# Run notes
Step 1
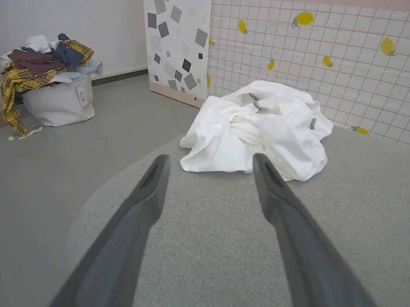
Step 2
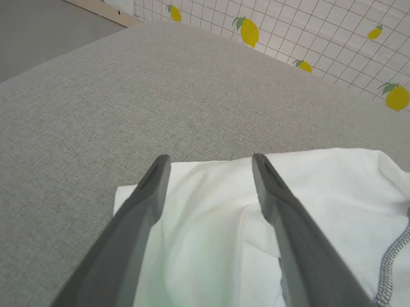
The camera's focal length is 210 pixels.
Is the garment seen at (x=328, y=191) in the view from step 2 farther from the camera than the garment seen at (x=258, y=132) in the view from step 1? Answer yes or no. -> No
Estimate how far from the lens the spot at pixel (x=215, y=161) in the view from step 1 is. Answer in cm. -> About 31.5 cm
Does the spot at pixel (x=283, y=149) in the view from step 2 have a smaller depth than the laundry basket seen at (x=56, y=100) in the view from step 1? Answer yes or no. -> Yes
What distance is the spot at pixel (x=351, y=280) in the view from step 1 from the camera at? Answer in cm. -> About 5.6 cm
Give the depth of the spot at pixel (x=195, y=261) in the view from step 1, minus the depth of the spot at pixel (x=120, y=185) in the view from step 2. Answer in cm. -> 5.6 cm
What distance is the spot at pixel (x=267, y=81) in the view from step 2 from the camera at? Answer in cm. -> About 30.0 cm
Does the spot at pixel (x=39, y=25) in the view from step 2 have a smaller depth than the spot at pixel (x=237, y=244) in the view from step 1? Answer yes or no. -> No
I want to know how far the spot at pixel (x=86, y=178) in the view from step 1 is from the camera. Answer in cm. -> About 87.2 cm
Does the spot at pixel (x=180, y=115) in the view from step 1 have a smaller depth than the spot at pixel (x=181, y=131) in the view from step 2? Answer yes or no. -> No
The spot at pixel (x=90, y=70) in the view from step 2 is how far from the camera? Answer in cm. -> About 25.3 cm
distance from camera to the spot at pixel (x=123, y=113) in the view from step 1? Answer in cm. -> About 136.6 cm
